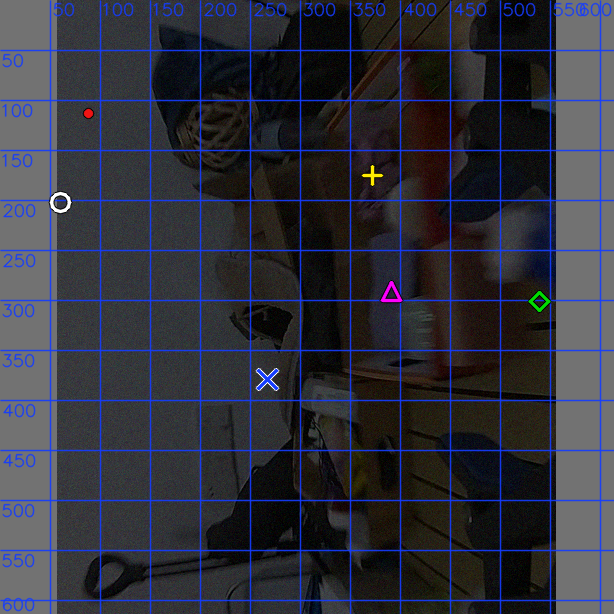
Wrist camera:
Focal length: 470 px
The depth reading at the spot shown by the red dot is 106.2 cm.
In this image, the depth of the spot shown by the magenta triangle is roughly 53.4 cm.
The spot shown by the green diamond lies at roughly 33.6 cm from the camera.
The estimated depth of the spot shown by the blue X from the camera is 112.1 cm.
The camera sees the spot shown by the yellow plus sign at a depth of 54.0 cm.
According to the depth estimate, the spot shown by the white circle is 102.7 cm from the camera.
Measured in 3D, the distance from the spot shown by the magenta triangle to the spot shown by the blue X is 64.6 cm.
